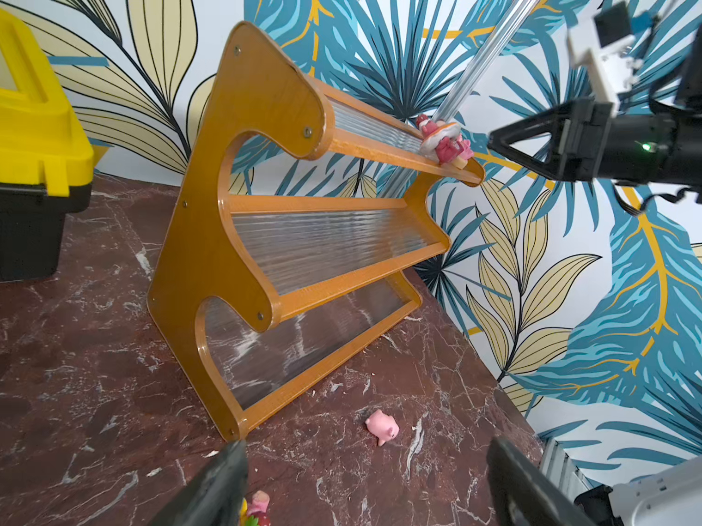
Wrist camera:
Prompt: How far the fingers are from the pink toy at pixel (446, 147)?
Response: 37.5 cm.

